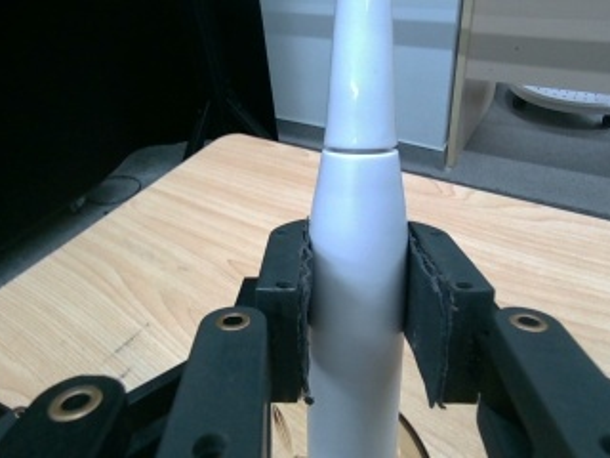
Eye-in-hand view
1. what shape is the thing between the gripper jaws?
It's a tall, rounded column that tapers toward the top.
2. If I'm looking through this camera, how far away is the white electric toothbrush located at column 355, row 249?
approx. 86 mm
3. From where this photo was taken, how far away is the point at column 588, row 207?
approx. 1186 mm
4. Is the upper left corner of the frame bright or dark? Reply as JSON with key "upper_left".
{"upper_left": "dark"}
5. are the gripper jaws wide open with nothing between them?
No, they're holding something.
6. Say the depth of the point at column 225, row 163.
approx. 479 mm
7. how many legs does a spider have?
A spider has eight legs.
